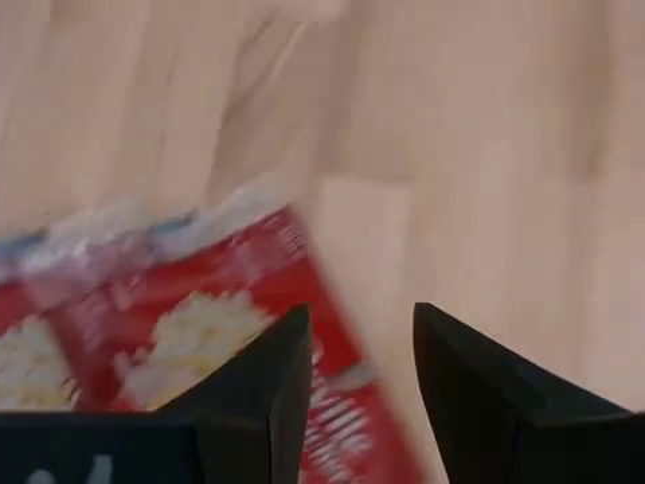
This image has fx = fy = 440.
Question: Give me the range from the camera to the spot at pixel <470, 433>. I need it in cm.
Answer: 7.4 cm

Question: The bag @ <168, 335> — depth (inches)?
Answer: 7.0 in

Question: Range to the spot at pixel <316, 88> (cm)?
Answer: 21.0 cm

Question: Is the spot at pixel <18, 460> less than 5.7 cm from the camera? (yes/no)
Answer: yes

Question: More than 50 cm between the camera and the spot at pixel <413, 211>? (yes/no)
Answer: no

